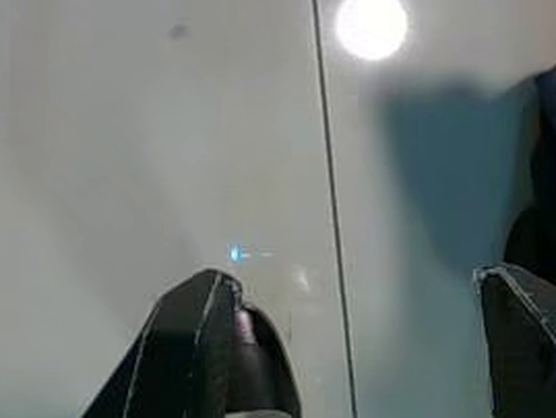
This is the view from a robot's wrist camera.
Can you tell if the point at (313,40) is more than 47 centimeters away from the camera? yes
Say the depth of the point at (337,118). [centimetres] ~62.3 centimeters
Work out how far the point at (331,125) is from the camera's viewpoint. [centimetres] ~62.2 centimeters
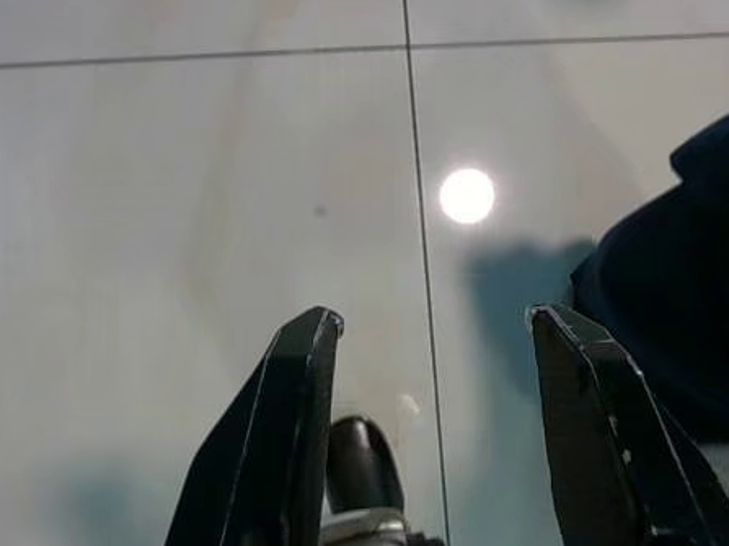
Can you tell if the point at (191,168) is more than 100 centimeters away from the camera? no
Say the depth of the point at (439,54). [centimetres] ~66.9 centimeters
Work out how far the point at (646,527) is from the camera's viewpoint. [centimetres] ~6.7 centimeters
